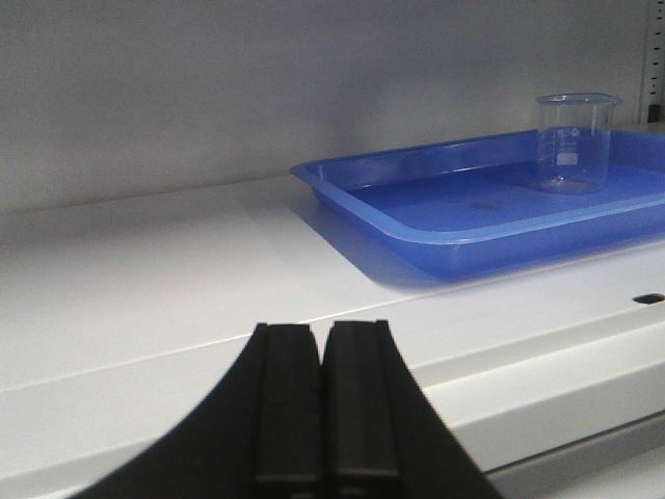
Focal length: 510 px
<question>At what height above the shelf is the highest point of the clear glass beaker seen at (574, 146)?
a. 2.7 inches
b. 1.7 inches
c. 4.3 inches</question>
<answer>a</answer>
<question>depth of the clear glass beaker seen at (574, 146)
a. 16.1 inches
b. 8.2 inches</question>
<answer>a</answer>
